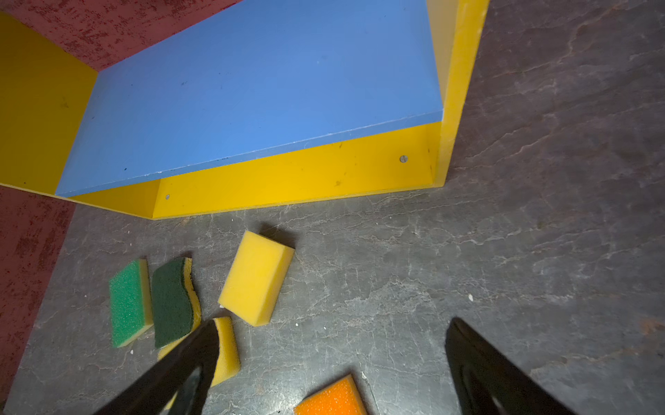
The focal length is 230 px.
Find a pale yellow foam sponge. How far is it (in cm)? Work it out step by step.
Pixel: (253, 286)
Edge pixels: (230, 270), (279, 289)
Size in pixels = √((279 - 230)² + (289 - 270)²) = 53 px
Physical size ≈ 7.4 cm
Depth = focal length × physical size / size in pixels = 230 × 7.4 / 53 = 32.1 cm
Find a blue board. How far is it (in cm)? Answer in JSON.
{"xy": [285, 75], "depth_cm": 21.9}
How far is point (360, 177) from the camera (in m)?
0.309
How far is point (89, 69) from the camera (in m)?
0.369
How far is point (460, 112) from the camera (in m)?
0.156
